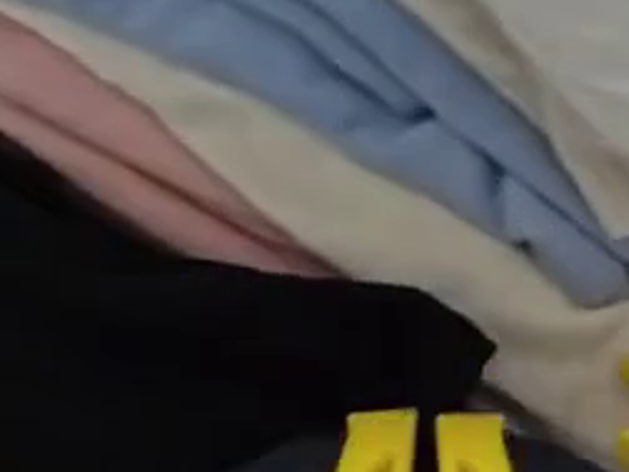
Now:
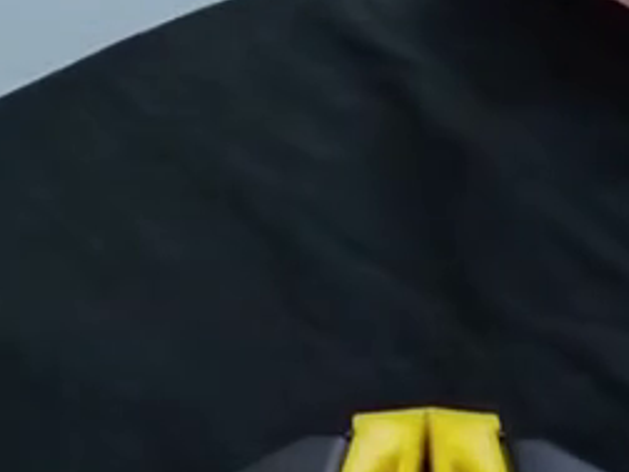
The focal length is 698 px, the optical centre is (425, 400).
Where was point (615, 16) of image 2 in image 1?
[32, 226]
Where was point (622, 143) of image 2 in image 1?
out of view
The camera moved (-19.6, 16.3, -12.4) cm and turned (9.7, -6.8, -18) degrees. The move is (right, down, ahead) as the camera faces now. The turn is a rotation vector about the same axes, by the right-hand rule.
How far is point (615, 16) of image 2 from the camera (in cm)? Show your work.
Match in image 1: (32, 226)
Lens distortion: too large to triangulate
Depth by eye ≈ 35.6 cm
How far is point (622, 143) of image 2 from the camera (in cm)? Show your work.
Match in image 1: out of view, so can't triangulate
Depth by eye ≈ 28.1 cm
